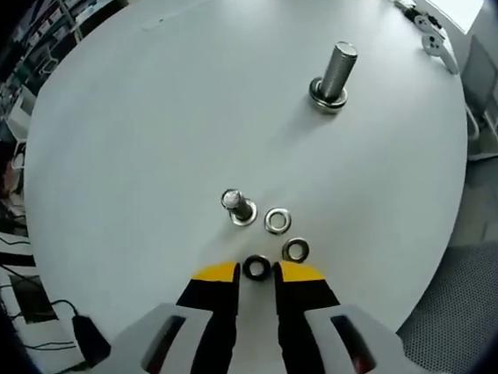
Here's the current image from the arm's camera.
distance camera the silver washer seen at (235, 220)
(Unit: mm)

It's 129 millimeters away.

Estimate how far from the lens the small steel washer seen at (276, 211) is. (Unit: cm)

13 centimeters.

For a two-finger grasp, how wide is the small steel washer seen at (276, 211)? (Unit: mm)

About 19 millimeters.

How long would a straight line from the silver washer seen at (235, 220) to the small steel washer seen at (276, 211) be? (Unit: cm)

About 3 centimeters.

